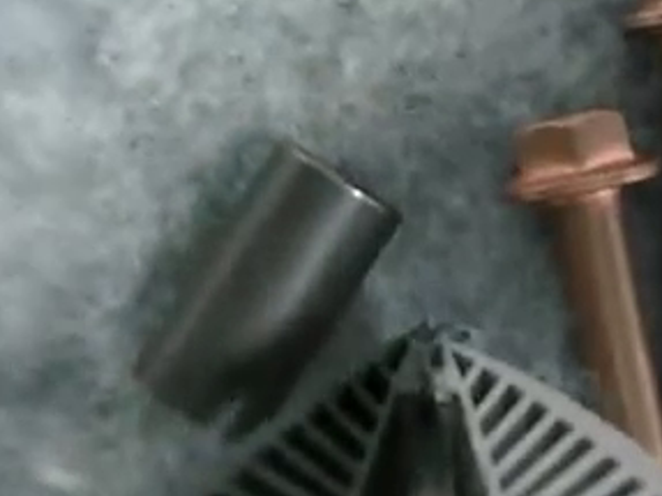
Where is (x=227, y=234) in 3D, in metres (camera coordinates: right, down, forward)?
(-0.012, -0.002, 0.126)

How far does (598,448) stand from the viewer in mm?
102

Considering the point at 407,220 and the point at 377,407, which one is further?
the point at 407,220

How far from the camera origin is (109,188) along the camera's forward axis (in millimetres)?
138

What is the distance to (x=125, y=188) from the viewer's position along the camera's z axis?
13.8 cm

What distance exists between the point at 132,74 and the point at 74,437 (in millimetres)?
46

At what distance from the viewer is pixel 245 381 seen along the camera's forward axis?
12.5 cm

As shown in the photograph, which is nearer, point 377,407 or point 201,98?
point 377,407

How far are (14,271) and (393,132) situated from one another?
0.167 feet

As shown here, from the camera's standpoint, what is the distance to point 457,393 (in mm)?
112

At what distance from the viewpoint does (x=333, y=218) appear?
12.3 cm

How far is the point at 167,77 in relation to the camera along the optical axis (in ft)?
0.452

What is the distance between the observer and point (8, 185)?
0.459ft

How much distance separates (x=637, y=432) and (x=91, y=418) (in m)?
0.069

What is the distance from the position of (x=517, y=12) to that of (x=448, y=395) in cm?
5.2

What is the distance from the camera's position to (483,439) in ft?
0.341

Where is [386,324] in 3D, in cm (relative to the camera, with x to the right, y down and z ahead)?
(0.7, 1.0, 13.5)

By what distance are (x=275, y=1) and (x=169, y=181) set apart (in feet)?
0.088

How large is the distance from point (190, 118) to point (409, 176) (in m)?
0.029

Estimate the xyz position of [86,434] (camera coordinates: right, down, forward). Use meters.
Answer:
(-0.030, 0.023, 0.139)
